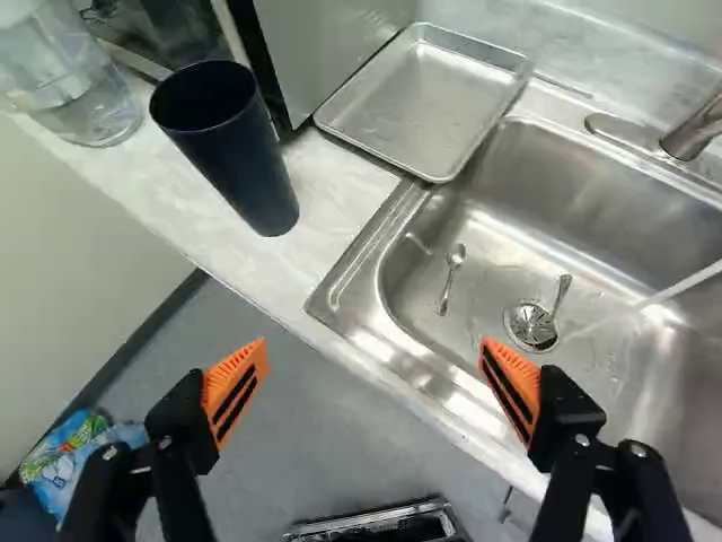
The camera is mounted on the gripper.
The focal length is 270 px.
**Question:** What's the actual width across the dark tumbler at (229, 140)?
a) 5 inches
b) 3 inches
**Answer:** b)

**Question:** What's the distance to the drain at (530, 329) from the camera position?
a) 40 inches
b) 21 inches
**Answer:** b)

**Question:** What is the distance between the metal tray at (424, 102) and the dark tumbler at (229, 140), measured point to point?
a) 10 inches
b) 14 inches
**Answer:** b)

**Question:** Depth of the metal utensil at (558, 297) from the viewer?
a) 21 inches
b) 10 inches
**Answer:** a)

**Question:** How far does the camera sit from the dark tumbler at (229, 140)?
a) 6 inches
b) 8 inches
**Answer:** b)

